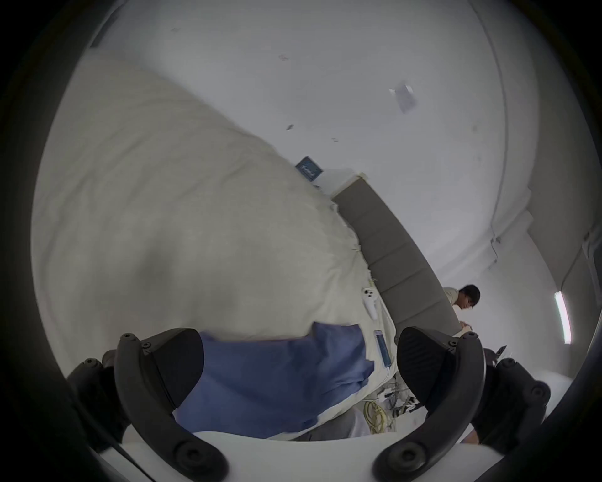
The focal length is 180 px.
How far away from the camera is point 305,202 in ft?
2.53

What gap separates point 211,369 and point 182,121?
2.045 ft

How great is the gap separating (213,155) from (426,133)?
5.117 feet

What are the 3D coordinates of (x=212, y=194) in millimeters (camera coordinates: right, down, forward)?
(-188, -100, 336)

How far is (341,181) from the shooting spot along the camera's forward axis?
51.52 inches

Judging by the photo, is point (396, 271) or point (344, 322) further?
point (396, 271)

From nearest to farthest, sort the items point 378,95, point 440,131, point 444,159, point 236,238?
point 236,238 < point 378,95 < point 440,131 < point 444,159

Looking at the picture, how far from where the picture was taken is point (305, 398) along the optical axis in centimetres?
22.0

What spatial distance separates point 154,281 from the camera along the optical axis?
168mm

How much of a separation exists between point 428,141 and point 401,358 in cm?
171.8

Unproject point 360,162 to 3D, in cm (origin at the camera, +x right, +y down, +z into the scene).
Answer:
(44.4, -59.2, 120.5)

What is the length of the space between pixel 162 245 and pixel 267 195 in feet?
1.23

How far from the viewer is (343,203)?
1184 mm

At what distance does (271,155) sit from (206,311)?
0.83m

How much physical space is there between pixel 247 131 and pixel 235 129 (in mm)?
125

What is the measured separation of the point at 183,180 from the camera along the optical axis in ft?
0.95

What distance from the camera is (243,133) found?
744 mm

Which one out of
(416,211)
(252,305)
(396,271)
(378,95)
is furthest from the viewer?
(416,211)

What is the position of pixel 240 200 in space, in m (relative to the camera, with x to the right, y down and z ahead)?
(-0.149, -0.101, 0.407)

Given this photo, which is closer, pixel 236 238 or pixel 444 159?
pixel 236 238

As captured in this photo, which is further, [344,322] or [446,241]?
[446,241]

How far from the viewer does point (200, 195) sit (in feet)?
1.01

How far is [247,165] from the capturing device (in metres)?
0.55
